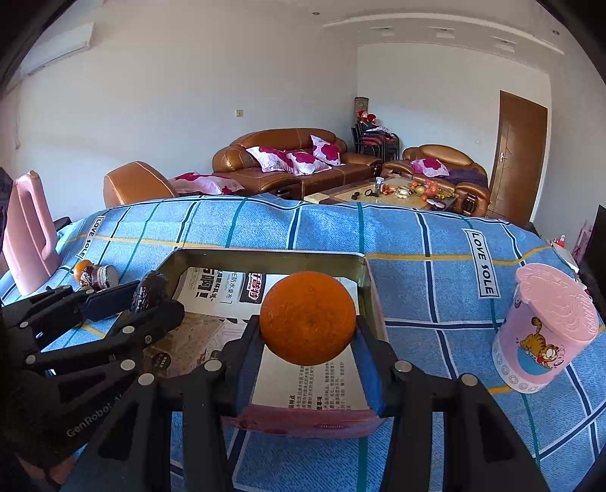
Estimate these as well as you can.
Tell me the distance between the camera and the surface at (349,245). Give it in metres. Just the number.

0.26

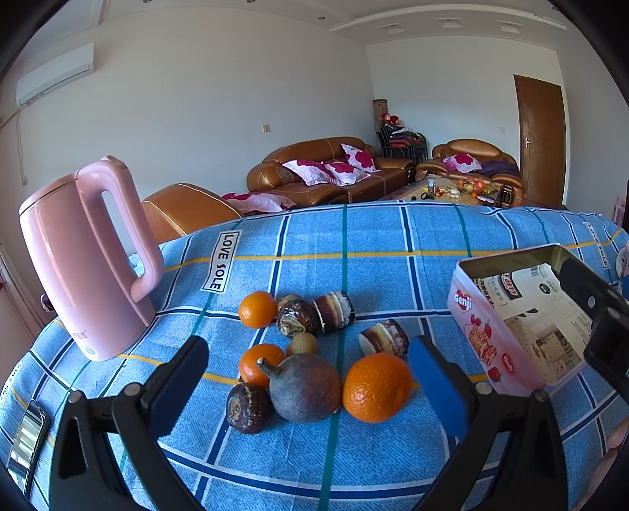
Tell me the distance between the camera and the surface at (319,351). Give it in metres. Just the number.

0.20

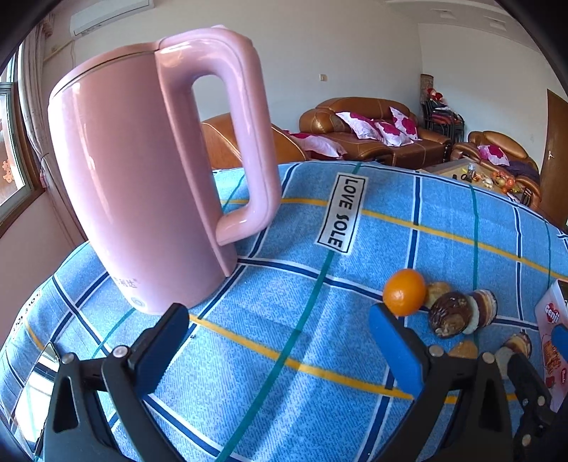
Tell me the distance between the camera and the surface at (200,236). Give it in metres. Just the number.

0.17

